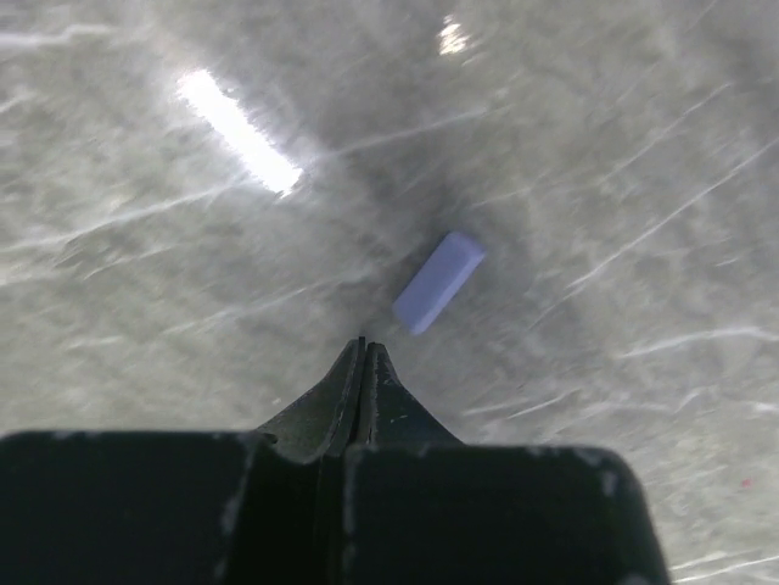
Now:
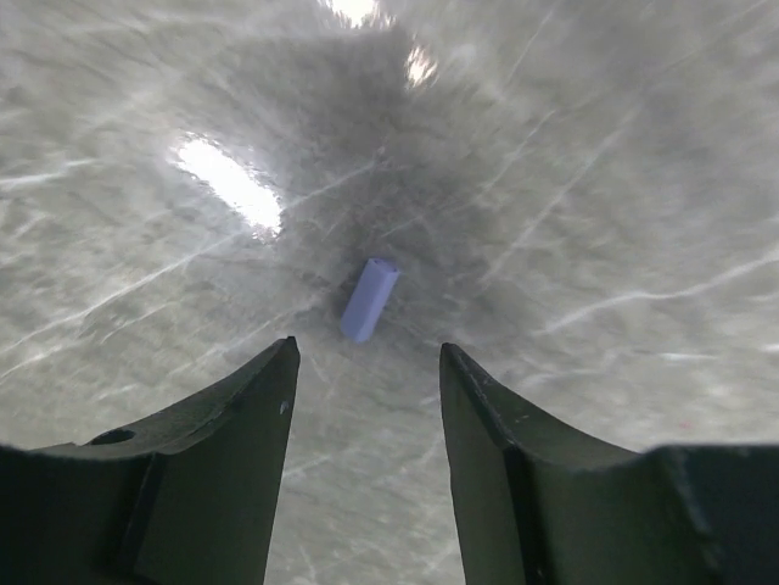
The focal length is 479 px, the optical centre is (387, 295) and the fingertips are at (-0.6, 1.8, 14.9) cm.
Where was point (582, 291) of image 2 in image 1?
[686, 316]
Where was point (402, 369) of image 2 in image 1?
[452, 372]
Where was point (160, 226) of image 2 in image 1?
[187, 140]
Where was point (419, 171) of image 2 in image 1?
[541, 130]
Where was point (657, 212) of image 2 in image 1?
out of view
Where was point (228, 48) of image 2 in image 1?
out of view
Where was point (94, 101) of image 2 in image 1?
out of view
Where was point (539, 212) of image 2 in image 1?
[670, 212]
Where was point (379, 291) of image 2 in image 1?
[456, 275]
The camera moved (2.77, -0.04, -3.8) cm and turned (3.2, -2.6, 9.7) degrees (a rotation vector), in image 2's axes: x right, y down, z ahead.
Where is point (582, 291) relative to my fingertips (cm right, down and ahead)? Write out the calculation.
Same point in image 1: (686, 316)
Lens distortion: small
With the camera's turn undone = (686, 316) rotated by (-3.2, 2.6, -9.7) degrees = (719, 290)
Parallax in x = 719 - 582 = 137 px
Pixels from centre = 719 - 387 = 332 px
Depth = (focal length × move right - pixels from centre × move ahead) / parallax = (479 × 2.77 - 332 × (-3.8)) / 137 = (1326.83 - (-1261.6)) / 137 = 2588.43 / 137 = 18.9 cm
Right of the camera = (x - centre x) × depth / focal length = (582 - 387) × 18.9 / 479 = 7.7 cm
Down from the camera = (y - centre y) × depth / focal length = (291 - 295) × 18.9 / 479 = -0.2 cm
Offset = (right, down, depth) - fingertips = (7.7, -0.2, 18.9) - (-0.6, 1.8, 14.9) = (8.3, -2.0, 4.0) cm
Between the fingers? no
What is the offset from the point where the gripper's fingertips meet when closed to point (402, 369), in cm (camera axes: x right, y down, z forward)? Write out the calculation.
Same point in image 1: (452, 372)
Lens distortion: small
With the camera's turn undone = (452, 372) rotated by (-3.2, 2.6, -9.7) degrees = (490, 386)
Parallax in x = 490 - 402 = 88 px
Pixels from centre = 490 - 387 = 103 px
Depth = (focal length × move right - pixels from centre × move ahead) / parallax = (479 × 2.77 - 103 × (-3.8)) / 88 = (1326.83 - (-391.4)) / 88 = 1718.23 / 88 = 19.5 cm
Right of the camera = (x - centre x) × depth / focal length = (402 - 387) × 19.5 / 479 = 0.6 cm
Down from the camera = (y - centre y) × depth / focal length = (369 - 295) × 19.5 / 479 = 3.0 cm
Offset = (right, down, depth) - fingertips = (0.6, 3.0, 19.5) - (-0.6, 1.8, 14.9) = (1.2, 1.2, 4.6) cm
Between the fingers? no
